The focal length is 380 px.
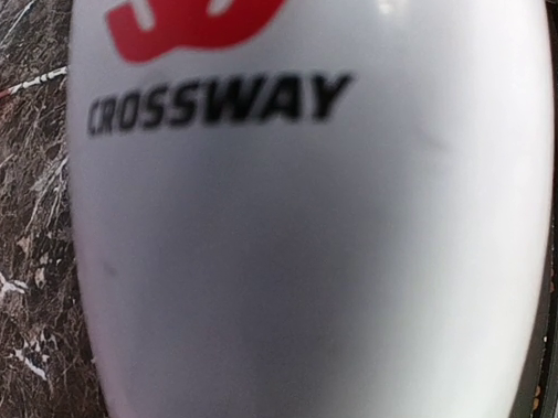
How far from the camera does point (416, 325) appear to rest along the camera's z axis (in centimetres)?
4.3

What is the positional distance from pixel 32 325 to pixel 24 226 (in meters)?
0.085

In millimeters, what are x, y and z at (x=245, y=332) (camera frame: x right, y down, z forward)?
(-4, 15, 43)

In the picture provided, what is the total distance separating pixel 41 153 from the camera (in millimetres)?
296

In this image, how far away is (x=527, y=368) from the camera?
19.7cm

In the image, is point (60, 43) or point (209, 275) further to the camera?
point (60, 43)

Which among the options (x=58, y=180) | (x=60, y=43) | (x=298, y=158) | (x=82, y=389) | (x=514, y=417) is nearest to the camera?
(x=298, y=158)

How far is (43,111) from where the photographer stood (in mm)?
313

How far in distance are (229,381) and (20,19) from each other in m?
0.553

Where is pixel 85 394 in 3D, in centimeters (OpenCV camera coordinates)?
(-13.9, 13.2, 22.4)

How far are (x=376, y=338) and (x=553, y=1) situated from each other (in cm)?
44.5

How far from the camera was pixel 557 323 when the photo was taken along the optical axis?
0.201m

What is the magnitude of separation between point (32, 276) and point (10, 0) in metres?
0.444

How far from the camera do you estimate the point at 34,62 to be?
0.342m

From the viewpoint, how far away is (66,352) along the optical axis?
9.28 inches

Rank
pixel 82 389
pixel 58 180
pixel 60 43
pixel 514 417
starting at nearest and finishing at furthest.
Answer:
pixel 514 417
pixel 82 389
pixel 58 180
pixel 60 43

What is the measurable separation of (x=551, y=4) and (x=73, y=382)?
560 mm

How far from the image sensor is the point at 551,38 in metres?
0.274

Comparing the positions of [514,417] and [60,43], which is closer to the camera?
[514,417]

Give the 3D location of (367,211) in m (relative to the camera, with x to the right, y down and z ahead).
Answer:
(0.010, 0.000, 0.042)

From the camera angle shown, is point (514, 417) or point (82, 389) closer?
point (514, 417)

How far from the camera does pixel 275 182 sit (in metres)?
0.042

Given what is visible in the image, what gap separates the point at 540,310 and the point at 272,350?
247 mm
